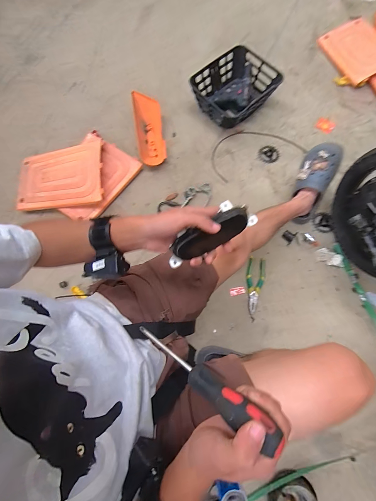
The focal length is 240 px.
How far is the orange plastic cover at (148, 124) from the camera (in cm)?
98.8
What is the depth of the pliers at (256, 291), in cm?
82.1
